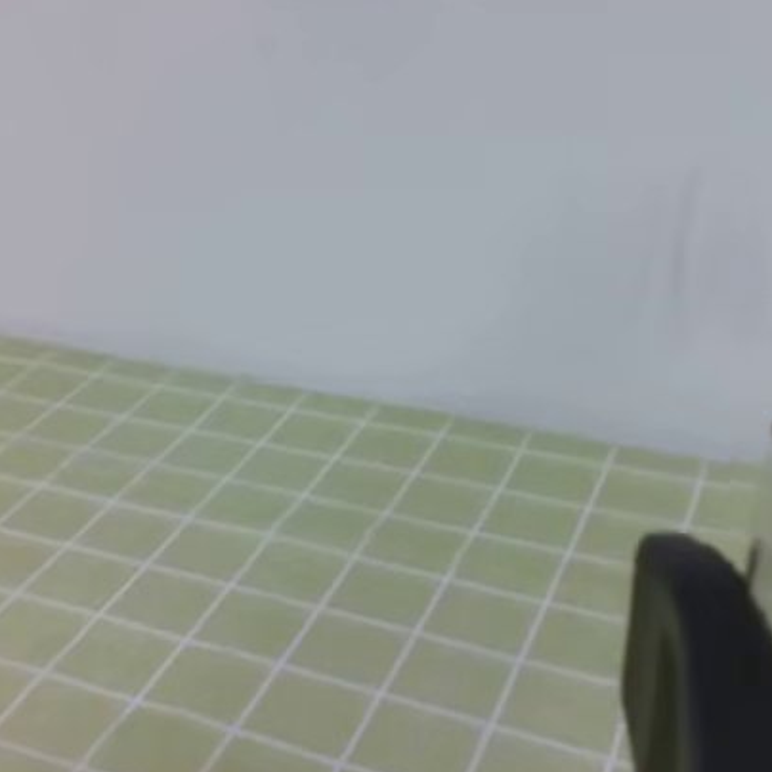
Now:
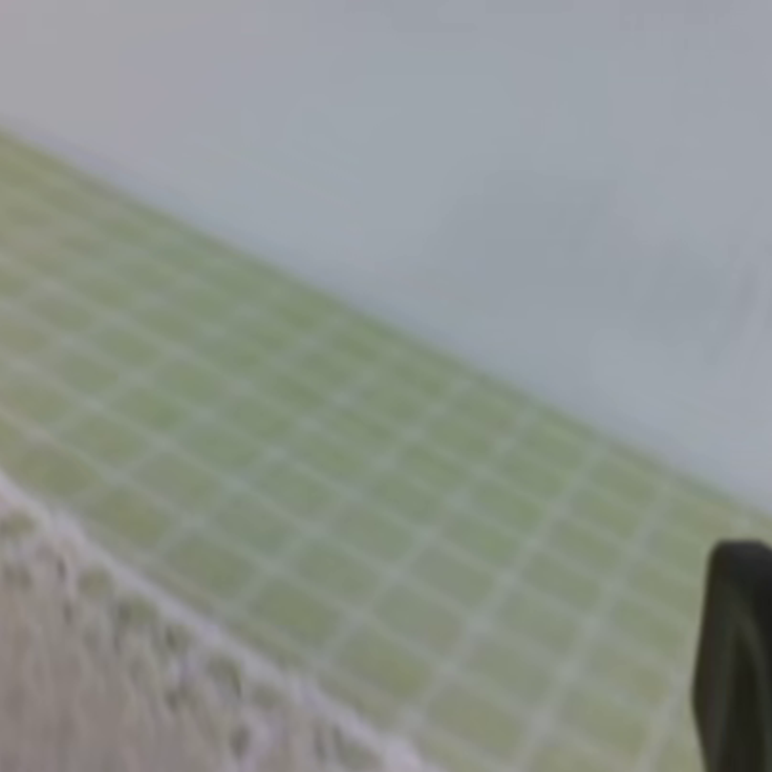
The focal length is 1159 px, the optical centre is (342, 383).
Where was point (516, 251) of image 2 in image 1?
[616, 290]
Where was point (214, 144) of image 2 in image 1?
[246, 286]
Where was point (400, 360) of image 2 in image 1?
[525, 455]
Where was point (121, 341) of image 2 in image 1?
[204, 542]
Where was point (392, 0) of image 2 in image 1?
[381, 67]
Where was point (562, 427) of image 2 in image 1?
[742, 473]
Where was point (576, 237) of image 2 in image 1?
[680, 253]
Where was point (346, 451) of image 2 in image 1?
[497, 592]
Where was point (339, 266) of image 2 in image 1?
[422, 371]
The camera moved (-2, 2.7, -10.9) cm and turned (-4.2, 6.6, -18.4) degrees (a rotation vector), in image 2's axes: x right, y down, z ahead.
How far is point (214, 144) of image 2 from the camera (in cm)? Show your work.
Match in image 1: (246, 286)
Lens distortion: small
Without the rotation = (246, 286) rotated by (4.2, -6.6, 18.4) degrees = (161, 151)
Shift in x = 161 − 214 = -53 px
Pixels from centre = 161 − 342 = -181 px
Depth = (focal length × move right − pixels from centre × move ahead) / shift = (1159 × (-2) − (-181) × (-10.9)) / (-53) = (-2318 − 1972.9) / (-53) = -4290.9 / (-53) = 81.0 cm
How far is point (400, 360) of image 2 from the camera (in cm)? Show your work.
Match in image 1: (525, 455)
Lens distortion: small
Without the rotation = (525, 455) rotated by (4.2, -6.6, 18.4) degrees = (374, 403)
Shift in y = 403 − 360 = 43 px
Pixels from centre = 403 − 383 = 20 px
Depth = (focal length × move down − pixels from centre × move ahead) / shift = (1159 × 2.7 − 20 × (-10.9)) / 43 = (3129.3 − (-218)) / 43 = 3347.3 / 43 = 77.8 cm
